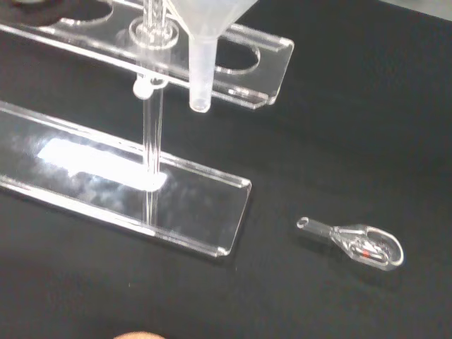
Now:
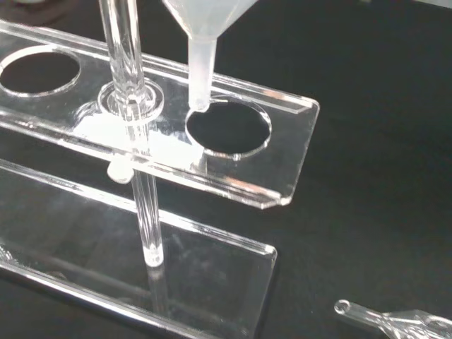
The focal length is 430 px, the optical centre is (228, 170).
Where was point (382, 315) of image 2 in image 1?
[333, 228]
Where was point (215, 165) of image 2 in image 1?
[218, 77]
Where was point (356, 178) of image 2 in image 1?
[315, 133]
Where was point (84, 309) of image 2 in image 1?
[93, 221]
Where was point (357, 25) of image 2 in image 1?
[318, 15]
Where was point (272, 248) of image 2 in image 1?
[248, 182]
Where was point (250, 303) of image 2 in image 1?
[230, 220]
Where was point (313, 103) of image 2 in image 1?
[290, 43]
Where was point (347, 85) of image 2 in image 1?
[308, 62]
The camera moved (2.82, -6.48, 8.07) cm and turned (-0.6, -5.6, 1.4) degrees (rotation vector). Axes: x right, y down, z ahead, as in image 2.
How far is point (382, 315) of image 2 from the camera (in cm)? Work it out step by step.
Match in image 1: (333, 228)
Lens distortion: small
Without the rotation = (333, 228) rotated by (0.6, 5.6, -1.4) degrees = (380, 222)
Parallax in y = 222 - 315 = -93 px
Pixels from centre = 222 - 170 = 52 px
Depth = (focal length · move down - pixels from centre · move ahead) / parallax = (430 · (-6.48) - 52 · 8.07) / (-93) = (-2786.4 - 419.64) / (-93) = -3206.04 / (-93) = 34.5 cm
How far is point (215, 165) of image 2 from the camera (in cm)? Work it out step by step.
Match in image 1: (218, 77)
Lens distortion: small
Without the rotation = (218, 77) rotated by (0.6, 5.6, -1.4) degrees = (258, 72)
Parallax in y = 72 - 165 = -93 px
Pixels from centre = 72 - 170 = -98 px
Depth = (focal length · move down - pixels from centre · move ahead) / parallax = (430 · (-6.48) - (-98) · 8.07) / (-93) = (-2786.4 - (-790.86)) / (-93) = -1995.54 / (-93) = 21.5 cm
